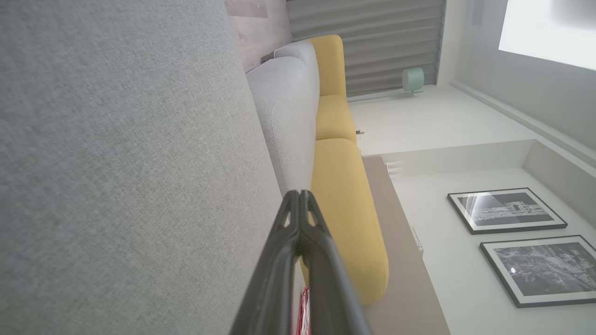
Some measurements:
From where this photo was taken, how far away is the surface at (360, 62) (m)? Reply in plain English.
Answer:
From the viewpoint of this photo, the surface at (360, 62) is 3.48m away.
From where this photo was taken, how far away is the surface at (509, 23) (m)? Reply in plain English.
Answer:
From the viewpoint of this photo, the surface at (509, 23) is 2.23m away.
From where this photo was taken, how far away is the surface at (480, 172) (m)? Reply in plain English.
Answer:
From the viewpoint of this photo, the surface at (480, 172) is 2.03m away.
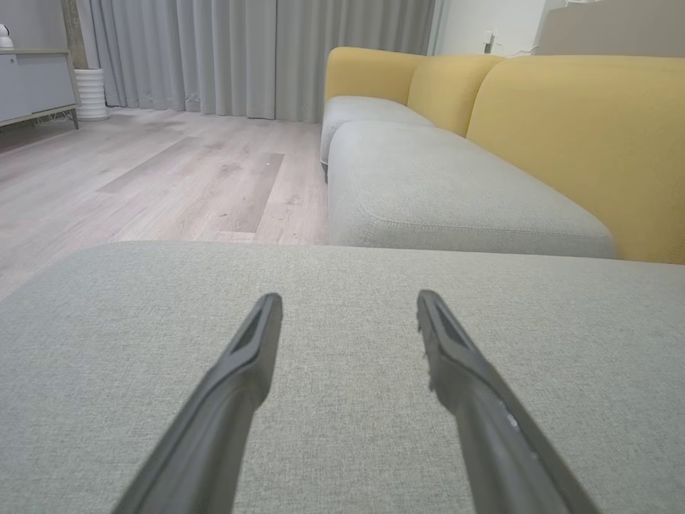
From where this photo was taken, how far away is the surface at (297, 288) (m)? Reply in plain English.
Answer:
From the viewpoint of this photo, the surface at (297, 288) is 0.35m away.
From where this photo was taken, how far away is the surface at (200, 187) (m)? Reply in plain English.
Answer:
From the viewpoint of this photo, the surface at (200, 187) is 1.68m away.
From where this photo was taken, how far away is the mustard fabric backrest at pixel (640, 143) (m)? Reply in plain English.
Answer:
From the viewpoint of this photo, the mustard fabric backrest at pixel (640, 143) is 0.72m away.
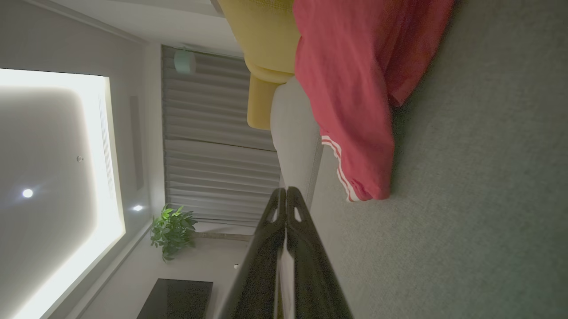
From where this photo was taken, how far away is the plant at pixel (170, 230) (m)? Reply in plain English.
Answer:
From the viewpoint of this photo, the plant at pixel (170, 230) is 3.42m away.
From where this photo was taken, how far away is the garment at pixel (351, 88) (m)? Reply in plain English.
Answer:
From the viewpoint of this photo, the garment at pixel (351, 88) is 0.18m away.
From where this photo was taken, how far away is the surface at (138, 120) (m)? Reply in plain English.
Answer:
From the viewpoint of this photo, the surface at (138, 120) is 3.54m away.
